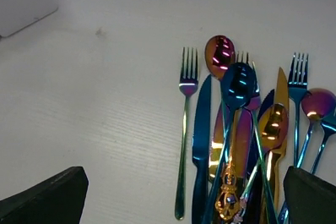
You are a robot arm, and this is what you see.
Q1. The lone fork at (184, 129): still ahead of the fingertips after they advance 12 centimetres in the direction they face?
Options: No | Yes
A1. Yes

